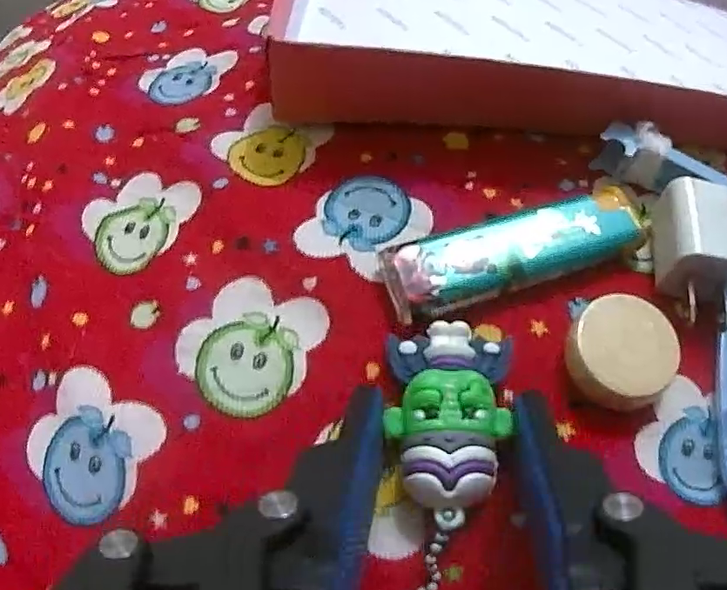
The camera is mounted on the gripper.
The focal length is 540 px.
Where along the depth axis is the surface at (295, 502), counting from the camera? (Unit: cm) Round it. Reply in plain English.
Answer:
The distance from the camera to the surface at (295, 502) is 8cm.
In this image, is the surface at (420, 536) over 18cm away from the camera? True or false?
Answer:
false
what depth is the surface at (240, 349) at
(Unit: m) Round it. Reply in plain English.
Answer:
The surface at (240, 349) is at a depth of 0.14m.
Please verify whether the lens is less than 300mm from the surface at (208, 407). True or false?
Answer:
true
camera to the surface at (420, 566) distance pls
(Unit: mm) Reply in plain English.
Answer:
The estimated depth of the surface at (420, 566) from the camera is 109mm.
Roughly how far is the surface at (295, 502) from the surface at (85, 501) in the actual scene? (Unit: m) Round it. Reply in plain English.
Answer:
The direct distance between the surface at (295, 502) and the surface at (85, 501) works out to 0.07m.
